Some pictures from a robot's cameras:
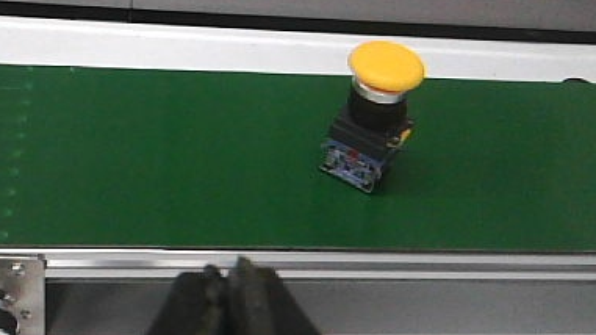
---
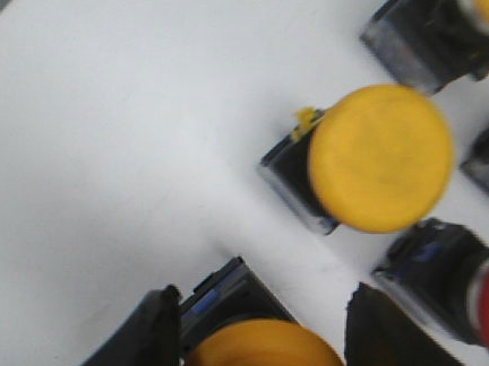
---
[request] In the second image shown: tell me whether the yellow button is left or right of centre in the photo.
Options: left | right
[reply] right
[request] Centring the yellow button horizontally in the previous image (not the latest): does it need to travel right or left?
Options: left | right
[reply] left
